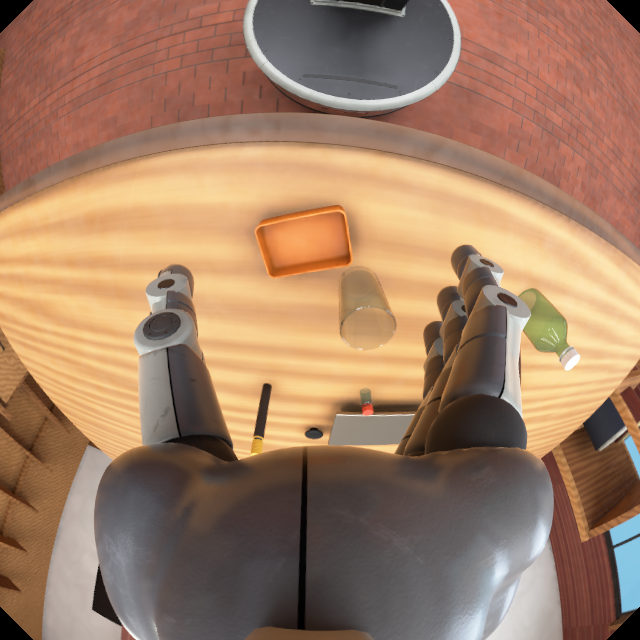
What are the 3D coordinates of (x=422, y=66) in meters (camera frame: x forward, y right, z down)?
(0.405, 0.268, -0.664)

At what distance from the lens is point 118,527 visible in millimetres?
24

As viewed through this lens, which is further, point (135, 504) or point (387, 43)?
point (387, 43)

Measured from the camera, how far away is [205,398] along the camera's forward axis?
7.7cm

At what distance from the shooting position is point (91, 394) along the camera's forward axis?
514 millimetres

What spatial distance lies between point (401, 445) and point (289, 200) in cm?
24.0

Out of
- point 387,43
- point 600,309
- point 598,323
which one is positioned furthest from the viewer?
point 387,43

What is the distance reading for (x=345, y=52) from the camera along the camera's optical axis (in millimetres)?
399

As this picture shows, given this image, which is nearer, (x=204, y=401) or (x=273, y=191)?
(x=204, y=401)

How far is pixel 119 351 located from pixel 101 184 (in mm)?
315

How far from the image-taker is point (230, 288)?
0.313 m

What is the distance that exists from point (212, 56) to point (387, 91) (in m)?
0.669

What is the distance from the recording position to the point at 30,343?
1.324 ft

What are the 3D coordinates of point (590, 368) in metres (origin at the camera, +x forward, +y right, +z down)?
(0.443, 0.782, 0.140)

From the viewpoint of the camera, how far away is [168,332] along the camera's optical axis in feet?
0.298

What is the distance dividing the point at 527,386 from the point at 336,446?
65.5 centimetres

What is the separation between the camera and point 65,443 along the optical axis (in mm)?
1670

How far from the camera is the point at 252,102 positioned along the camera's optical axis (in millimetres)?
662

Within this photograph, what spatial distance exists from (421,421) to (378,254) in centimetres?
23.1

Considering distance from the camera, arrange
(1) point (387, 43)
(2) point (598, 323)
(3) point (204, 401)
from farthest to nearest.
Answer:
1. (1) point (387, 43)
2. (2) point (598, 323)
3. (3) point (204, 401)

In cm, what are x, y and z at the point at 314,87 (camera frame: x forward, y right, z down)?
(46.7, -1.4, -58.7)

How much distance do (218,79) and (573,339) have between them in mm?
1305

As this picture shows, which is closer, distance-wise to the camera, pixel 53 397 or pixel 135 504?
pixel 135 504
